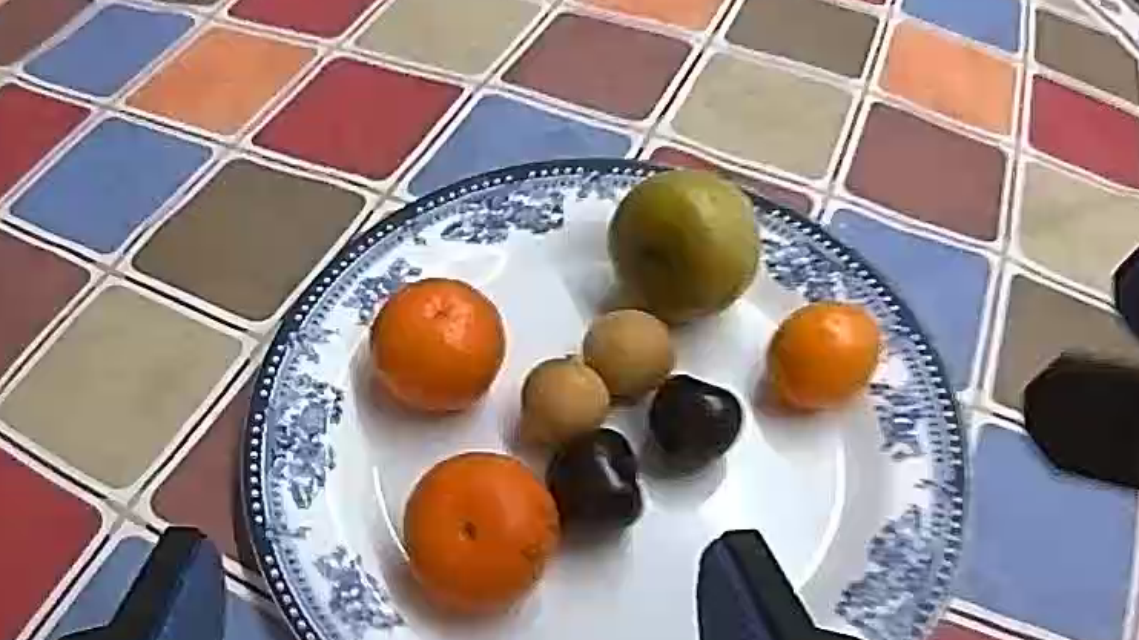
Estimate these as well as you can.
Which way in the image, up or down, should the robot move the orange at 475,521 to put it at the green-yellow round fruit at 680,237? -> up
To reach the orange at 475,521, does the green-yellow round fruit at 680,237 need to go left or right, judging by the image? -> left
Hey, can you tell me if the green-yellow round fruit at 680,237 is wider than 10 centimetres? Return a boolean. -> false
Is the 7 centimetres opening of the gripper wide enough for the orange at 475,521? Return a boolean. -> true
